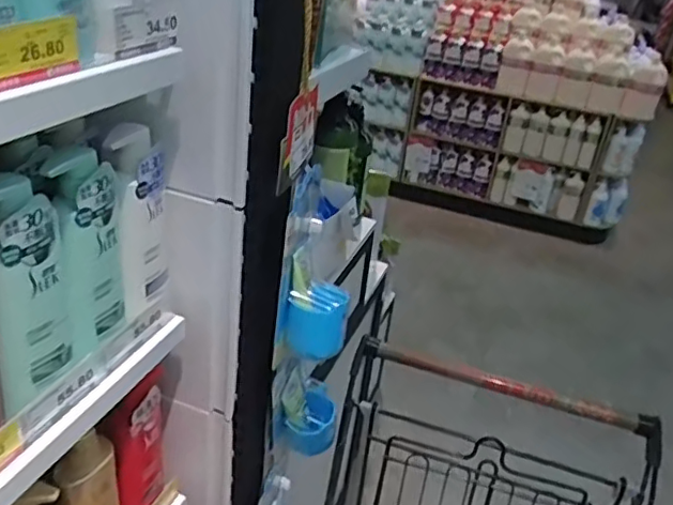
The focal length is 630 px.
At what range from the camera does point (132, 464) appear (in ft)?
2.519

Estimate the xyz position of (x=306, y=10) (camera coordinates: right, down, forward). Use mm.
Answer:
(-29, -236, 616)

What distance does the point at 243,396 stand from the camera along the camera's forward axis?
0.795 metres

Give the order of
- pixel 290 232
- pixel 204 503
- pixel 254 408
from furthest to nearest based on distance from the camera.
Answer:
pixel 204 503 > pixel 254 408 > pixel 290 232

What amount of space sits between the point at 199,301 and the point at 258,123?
23.6 centimetres

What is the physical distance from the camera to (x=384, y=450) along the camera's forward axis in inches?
37.28

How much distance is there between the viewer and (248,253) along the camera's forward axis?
0.693 metres

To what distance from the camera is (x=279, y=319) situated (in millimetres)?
739

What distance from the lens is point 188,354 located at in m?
0.783

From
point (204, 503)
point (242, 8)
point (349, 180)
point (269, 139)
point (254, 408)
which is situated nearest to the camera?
point (242, 8)

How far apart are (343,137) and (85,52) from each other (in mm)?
549

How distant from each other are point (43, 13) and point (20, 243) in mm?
169

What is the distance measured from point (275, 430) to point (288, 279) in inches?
10.66

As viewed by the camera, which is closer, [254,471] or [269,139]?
[269,139]

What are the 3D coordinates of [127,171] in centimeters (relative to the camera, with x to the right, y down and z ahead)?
(-20.1, -7.8, 60.8)

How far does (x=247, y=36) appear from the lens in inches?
22.88

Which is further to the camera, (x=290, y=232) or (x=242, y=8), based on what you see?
(x=290, y=232)

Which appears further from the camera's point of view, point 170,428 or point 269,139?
point 170,428

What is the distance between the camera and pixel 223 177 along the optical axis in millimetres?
657

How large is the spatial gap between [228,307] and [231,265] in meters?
0.058

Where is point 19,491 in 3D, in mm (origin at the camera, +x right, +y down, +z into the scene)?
(-296, 224, 591)

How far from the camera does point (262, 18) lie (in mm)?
574

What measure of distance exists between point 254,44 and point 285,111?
7.2 cm
